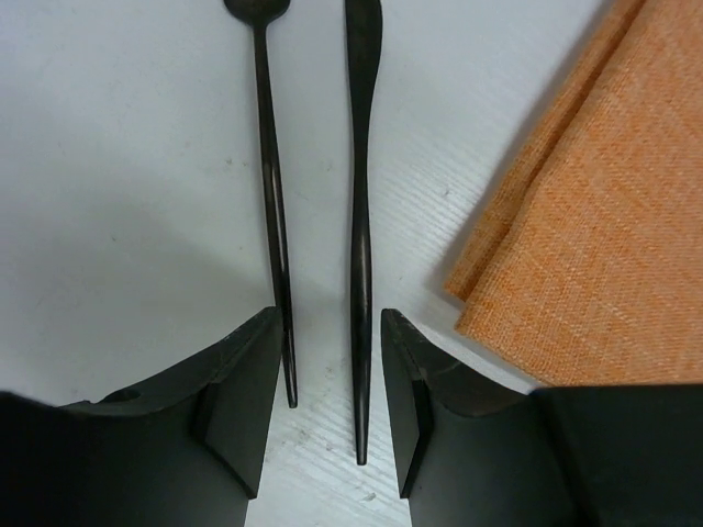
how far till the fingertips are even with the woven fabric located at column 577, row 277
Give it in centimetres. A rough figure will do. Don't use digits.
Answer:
Three centimetres.
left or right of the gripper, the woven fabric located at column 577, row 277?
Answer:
Right.
